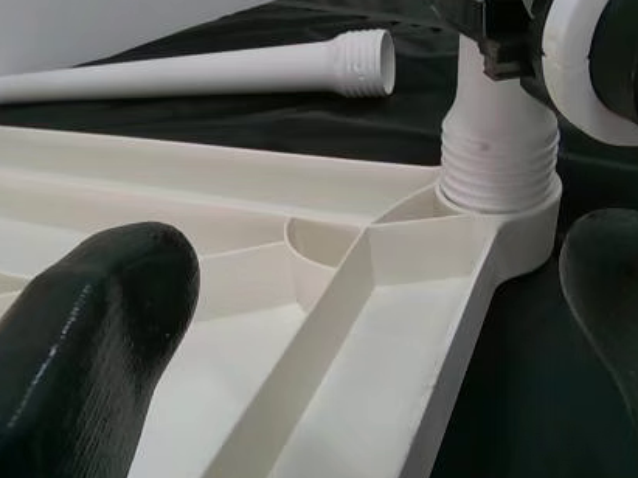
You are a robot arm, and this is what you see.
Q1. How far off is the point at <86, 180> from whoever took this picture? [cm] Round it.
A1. 38 cm.

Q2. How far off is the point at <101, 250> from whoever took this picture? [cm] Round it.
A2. 8 cm.

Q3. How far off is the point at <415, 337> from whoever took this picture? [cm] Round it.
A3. 23 cm.

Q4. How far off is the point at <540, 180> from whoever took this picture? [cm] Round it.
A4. 26 cm.

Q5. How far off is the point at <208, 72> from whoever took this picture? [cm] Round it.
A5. 46 cm.

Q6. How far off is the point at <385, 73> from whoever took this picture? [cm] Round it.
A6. 44 cm.

